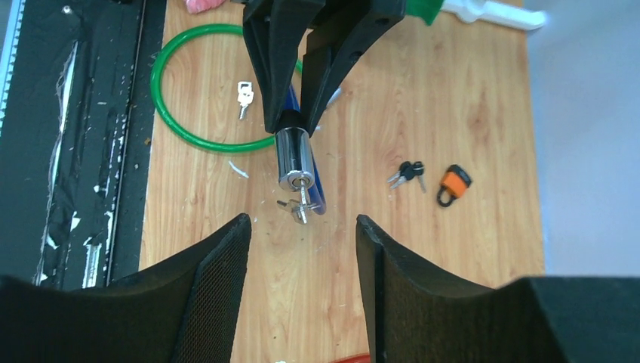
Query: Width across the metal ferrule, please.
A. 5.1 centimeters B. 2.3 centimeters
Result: B
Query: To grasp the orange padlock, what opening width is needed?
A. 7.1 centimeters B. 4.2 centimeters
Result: B
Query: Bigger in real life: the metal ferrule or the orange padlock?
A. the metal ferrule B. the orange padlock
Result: B
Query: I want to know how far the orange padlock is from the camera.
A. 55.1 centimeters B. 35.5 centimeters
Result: A
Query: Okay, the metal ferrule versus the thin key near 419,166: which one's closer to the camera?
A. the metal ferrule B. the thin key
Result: A
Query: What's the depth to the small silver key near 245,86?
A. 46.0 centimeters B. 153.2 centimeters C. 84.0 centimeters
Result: A
